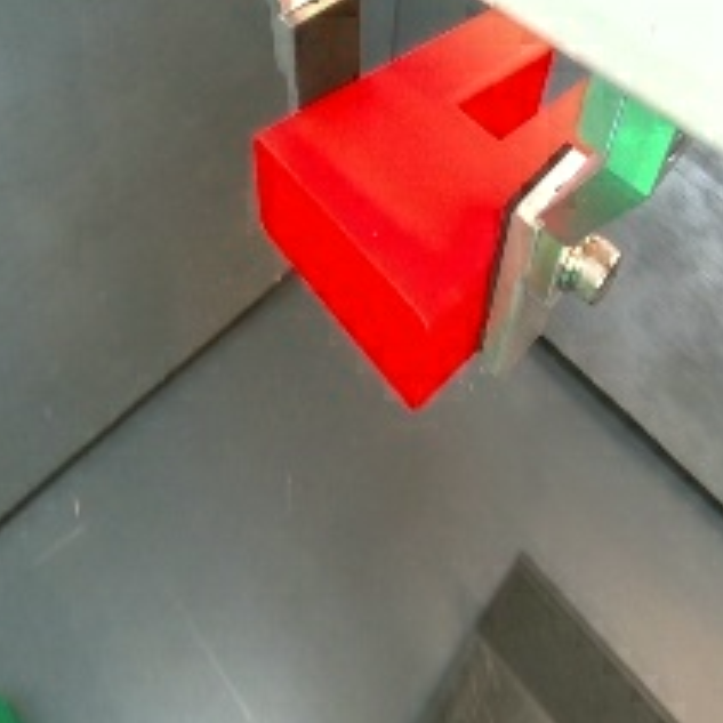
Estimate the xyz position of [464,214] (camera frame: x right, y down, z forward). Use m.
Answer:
(0.025, -0.027, 0.130)

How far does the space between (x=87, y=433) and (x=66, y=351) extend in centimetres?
3.7

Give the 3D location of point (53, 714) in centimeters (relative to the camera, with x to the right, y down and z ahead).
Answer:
(-14.5, 12.5, 25.6)

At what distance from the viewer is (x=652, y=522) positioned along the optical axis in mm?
318

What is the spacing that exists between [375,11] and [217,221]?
0.561ft

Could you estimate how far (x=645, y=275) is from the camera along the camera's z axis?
331 millimetres

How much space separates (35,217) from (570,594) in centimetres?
32.7

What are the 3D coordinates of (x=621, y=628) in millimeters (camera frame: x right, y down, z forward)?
(142, 110, 290)

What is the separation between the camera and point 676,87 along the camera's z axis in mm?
64

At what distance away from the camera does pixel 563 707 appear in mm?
258

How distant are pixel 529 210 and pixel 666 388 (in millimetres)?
273

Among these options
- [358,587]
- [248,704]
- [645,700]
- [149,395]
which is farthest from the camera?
[149,395]

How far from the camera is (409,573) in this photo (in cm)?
29.5

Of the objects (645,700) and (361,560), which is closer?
(645,700)

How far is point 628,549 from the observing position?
0.31 meters

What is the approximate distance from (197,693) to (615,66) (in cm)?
27.1

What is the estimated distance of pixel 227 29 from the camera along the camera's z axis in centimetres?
33.2

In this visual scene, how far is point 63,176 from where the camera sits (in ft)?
0.95

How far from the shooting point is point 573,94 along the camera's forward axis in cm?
16.3

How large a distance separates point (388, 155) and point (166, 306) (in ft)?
0.74

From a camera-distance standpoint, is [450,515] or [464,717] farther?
[450,515]

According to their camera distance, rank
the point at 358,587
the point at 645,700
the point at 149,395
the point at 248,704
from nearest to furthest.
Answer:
the point at 645,700 < the point at 248,704 < the point at 358,587 < the point at 149,395

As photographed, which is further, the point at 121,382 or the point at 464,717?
the point at 121,382
